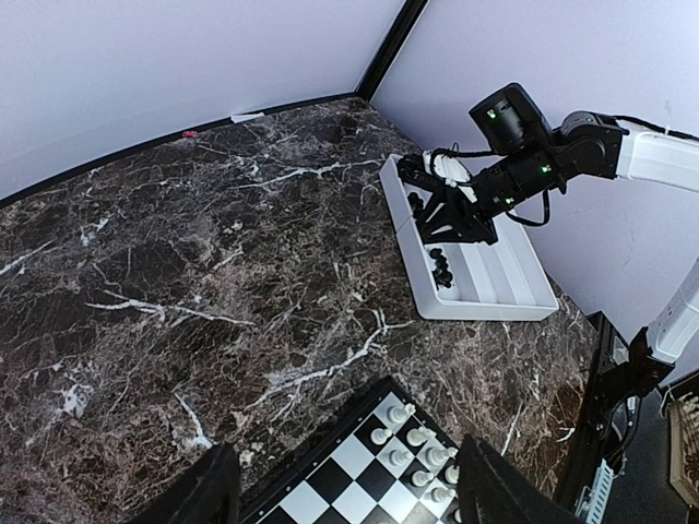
Range to the spot at pixel (287,104)? (Unit: inches) Reply in plain English.

Somewhere near 25.6 inches.

Which of the spot at pixel (156,428) and the spot at pixel (441,91) is the camera farther from? Reply in plain English.

The spot at pixel (441,91) is further.

Does the spot at pixel (652,293) or the spot at pixel (251,428) sit farther from the camera? Reply in plain English.

That would be the spot at pixel (652,293).

How far from the camera would you say the spot at pixel (569,242) is? (Unit: inches) Reply in plain English.

It's about 26.6 inches away.

What's the camera's distance to the spot at pixel (367,300)? (Unit: inches) Reply in plain English.

I'd estimate 17.4 inches.

